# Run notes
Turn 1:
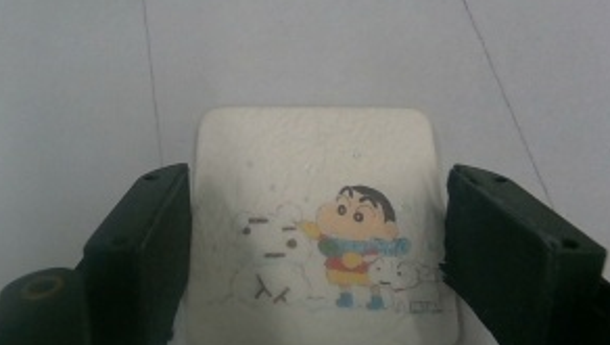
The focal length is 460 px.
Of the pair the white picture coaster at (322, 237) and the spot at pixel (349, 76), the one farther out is the spot at pixel (349, 76).
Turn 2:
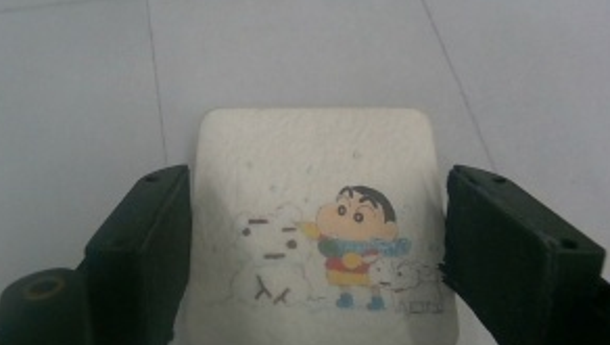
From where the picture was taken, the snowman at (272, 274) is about 8.4cm away.
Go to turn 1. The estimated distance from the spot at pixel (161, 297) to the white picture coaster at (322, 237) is 3.2cm.
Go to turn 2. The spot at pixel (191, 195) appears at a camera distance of 9.4cm.
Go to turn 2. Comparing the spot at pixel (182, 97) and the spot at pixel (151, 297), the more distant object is the spot at pixel (182, 97).
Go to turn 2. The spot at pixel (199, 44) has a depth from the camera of 14.2cm.
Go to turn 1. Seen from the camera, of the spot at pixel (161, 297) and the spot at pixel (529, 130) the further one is the spot at pixel (529, 130).
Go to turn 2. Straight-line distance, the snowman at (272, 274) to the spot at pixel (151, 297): 2.5cm.
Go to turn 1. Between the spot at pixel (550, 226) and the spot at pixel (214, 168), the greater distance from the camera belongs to the spot at pixel (214, 168).
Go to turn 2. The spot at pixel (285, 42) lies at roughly 14.5cm from the camera.
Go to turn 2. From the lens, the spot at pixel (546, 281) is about 6.5cm away.
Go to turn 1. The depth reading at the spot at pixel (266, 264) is 8.6cm.
